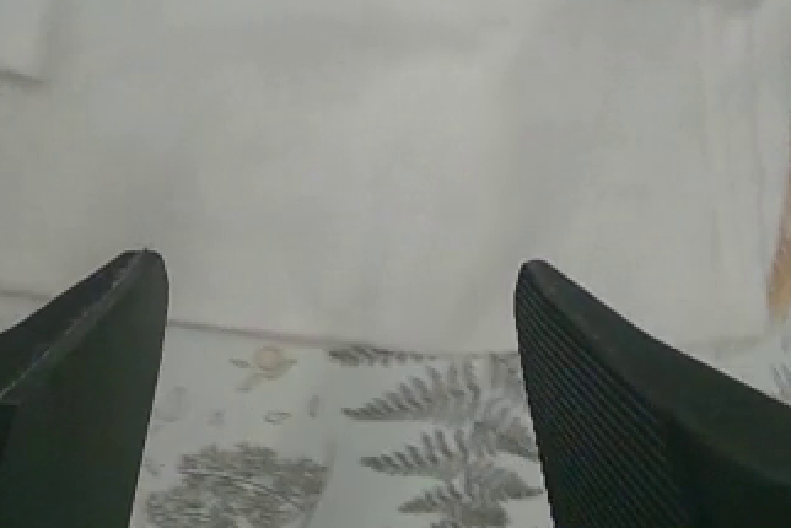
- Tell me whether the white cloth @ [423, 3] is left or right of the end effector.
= right
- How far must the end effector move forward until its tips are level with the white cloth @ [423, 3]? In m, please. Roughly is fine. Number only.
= 0.14
